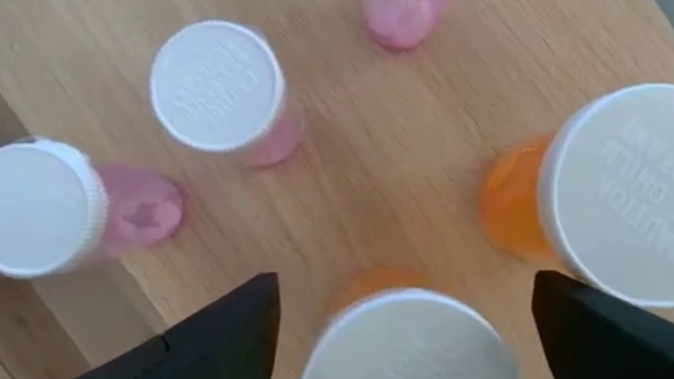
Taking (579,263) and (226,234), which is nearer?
(579,263)

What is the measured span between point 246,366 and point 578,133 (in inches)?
2.99

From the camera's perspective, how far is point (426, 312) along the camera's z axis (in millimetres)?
91

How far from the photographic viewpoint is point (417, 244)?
0.158m

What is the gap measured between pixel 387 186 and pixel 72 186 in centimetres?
9.1

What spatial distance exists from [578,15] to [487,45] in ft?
0.107

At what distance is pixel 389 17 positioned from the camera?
138 mm

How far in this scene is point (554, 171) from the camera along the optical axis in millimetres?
92

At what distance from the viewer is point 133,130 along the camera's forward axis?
0.160m

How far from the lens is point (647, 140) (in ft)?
0.300

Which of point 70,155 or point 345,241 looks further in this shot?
point 345,241

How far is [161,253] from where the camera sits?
159 mm

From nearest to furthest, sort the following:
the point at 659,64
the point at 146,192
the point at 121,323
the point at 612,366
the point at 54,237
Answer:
the point at 612,366 → the point at 54,237 → the point at 146,192 → the point at 659,64 → the point at 121,323

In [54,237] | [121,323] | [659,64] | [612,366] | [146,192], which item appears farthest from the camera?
[121,323]

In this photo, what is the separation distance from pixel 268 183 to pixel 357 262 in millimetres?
39

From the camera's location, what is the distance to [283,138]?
0.457 feet

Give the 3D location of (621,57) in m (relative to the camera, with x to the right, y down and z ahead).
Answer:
(0.096, -0.045, 0.158)

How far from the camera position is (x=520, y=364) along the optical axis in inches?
6.14

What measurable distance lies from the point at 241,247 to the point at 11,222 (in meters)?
0.070

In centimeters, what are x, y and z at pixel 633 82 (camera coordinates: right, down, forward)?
(10.0, -3.6, 15.8)

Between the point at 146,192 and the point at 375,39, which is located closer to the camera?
the point at 146,192

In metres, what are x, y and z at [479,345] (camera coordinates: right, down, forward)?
(0.028, 0.030, 0.090)
